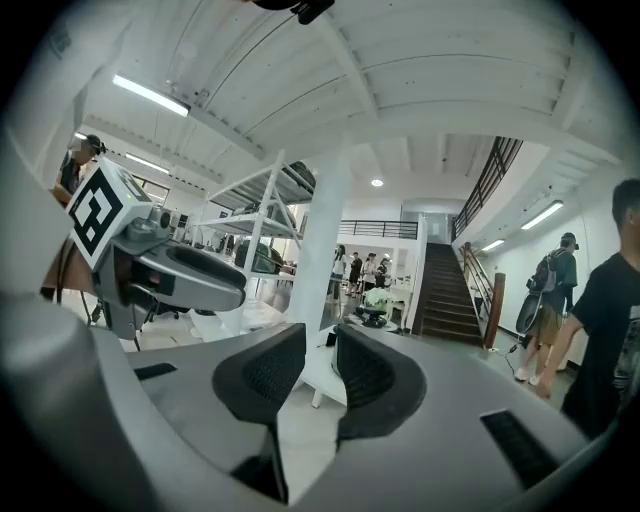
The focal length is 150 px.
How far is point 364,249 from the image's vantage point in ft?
23.60

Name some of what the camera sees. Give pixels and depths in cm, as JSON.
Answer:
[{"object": "cooker", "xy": [374, 316], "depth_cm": 57.6}]

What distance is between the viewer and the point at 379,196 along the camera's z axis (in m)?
7.29

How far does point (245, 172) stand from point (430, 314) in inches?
187.24

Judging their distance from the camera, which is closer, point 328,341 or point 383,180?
point 328,341

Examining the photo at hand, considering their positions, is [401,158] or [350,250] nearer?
[401,158]

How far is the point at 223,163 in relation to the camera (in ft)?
9.03

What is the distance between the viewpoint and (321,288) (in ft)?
4.40

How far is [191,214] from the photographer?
4.01 m

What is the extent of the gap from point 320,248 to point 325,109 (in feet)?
5.35

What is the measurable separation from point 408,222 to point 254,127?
267.60 inches

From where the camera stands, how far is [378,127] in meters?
1.27

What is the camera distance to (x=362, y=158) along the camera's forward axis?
608.7 cm

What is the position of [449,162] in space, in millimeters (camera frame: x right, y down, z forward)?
(5266, -3602, 4601)

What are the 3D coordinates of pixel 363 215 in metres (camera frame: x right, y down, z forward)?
(2.169, -1.784, 7.609)

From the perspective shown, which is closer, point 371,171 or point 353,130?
point 353,130

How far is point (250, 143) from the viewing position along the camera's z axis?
2062mm

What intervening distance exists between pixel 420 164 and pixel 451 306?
5.93m
